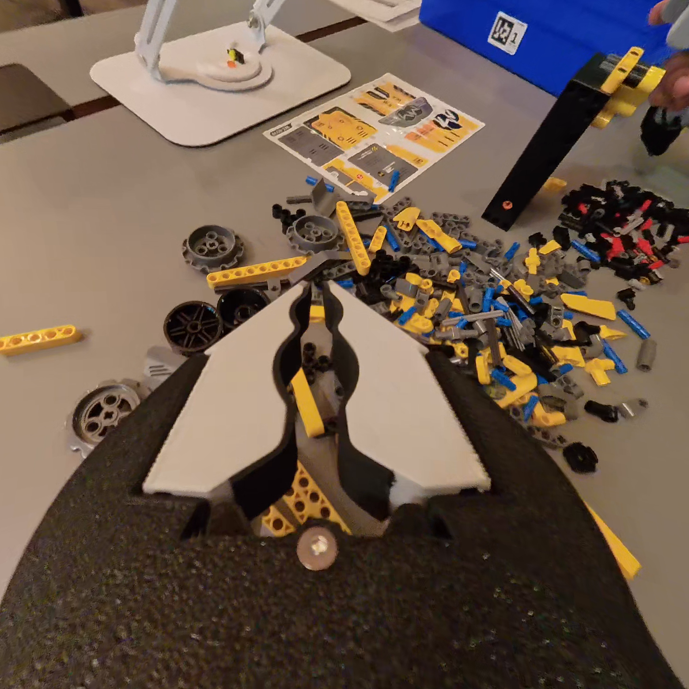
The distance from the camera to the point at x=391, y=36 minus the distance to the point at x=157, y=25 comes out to 182 mm.
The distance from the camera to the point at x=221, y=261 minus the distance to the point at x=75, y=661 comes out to 176 mm.
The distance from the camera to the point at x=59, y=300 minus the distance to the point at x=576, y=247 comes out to -93 mm.
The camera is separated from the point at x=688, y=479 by 216 mm.
